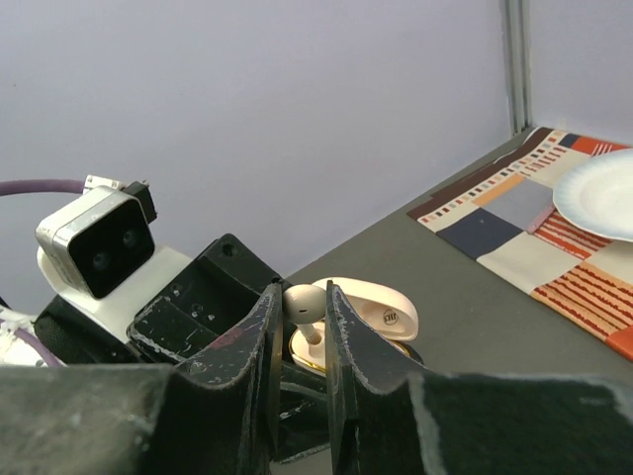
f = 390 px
Q: Please verify whether the lens is less than 170 cm from pixel (377, 143). Yes or no?
A: yes
Q: Tell me how far into the scene pixel (410, 167) sits, measured from the camera. Measure in centimeters.
A: 75.1 cm
Q: which one closer to camera, pixel (478, 362) or pixel (222, 122)?
A: pixel (478, 362)
Q: Depth order question: does pixel (169, 310) come after pixel (378, 257) going away from the camera? Yes or no?
A: no
Q: Estimate the camera's range to pixel (479, 368). Measure in centimeters.
A: 42.7 cm
Q: Roughly how far is pixel (410, 167) from pixel (169, 310) in the actual scene in centimeters?
A: 64.7 cm
